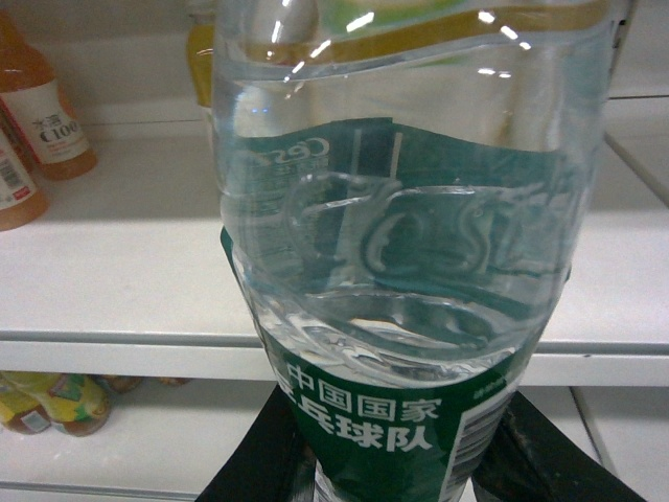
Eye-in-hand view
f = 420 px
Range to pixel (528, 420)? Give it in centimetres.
The depth is 6.8cm.
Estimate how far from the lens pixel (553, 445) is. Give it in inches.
About 2.6in.
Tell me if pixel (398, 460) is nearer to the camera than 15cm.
Yes
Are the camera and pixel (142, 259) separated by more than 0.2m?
Yes
